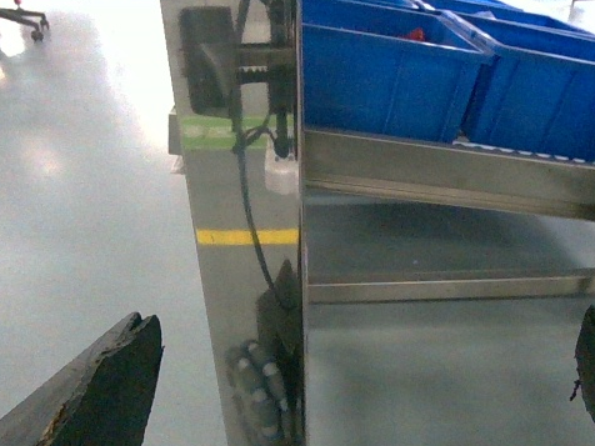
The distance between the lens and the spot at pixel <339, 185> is 33.6 inches.
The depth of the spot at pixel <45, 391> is 3.0 inches.
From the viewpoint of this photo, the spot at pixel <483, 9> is 57.6 inches away.
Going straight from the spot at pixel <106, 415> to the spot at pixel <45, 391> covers 0.4 inches.
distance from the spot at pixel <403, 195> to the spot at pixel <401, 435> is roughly 15.1 inches
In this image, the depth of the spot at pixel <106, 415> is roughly 3.2 inches.
